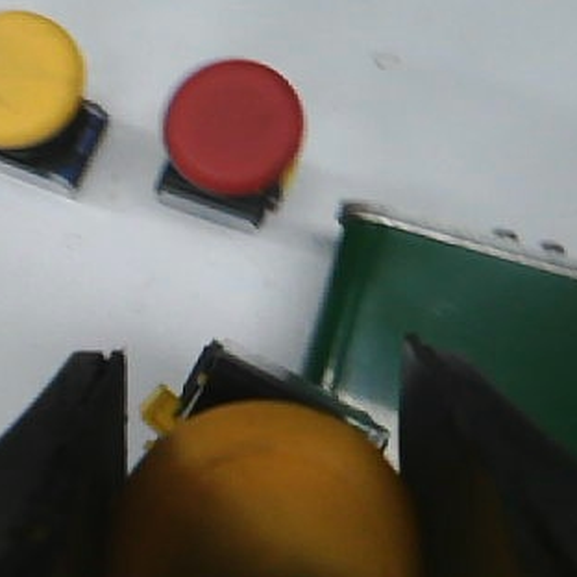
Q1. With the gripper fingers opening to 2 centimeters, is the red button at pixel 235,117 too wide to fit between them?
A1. yes

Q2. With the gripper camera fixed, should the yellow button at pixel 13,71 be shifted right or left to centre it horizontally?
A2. right

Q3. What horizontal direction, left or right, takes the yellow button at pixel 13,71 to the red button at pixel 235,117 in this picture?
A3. right

